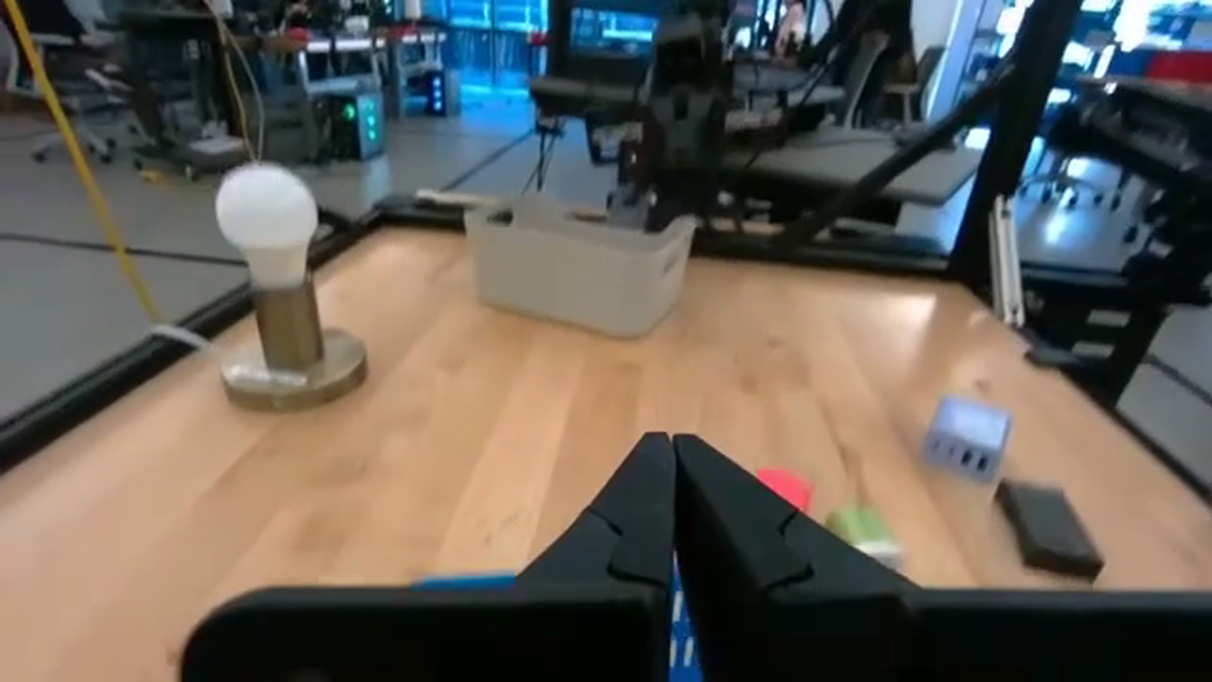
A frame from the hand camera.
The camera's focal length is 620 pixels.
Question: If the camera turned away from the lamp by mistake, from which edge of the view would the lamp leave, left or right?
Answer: left

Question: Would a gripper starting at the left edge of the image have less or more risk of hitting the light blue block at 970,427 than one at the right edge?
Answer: less

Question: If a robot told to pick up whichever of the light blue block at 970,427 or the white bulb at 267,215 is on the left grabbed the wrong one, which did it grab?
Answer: the light blue block

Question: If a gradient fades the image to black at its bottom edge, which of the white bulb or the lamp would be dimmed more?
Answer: the lamp

